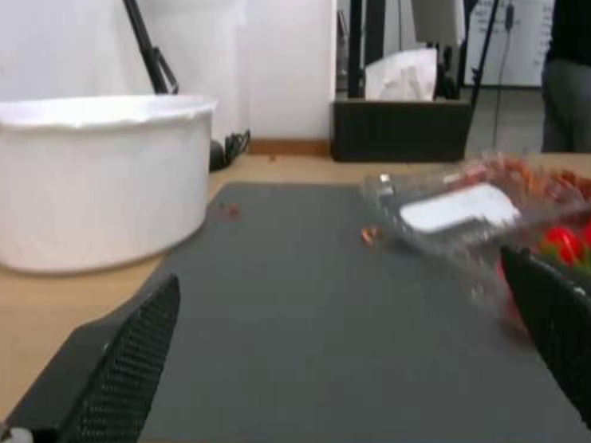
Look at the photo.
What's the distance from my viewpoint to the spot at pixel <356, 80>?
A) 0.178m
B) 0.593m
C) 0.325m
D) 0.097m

B) 0.593m

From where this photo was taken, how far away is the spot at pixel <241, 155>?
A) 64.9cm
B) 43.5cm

A) 64.9cm

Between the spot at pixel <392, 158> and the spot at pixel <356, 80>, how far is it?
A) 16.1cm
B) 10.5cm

B) 10.5cm

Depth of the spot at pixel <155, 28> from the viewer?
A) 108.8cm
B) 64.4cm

B) 64.4cm

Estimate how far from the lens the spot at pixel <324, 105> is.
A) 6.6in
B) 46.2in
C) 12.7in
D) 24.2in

D) 24.2in

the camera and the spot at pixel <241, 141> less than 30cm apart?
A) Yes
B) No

B) No

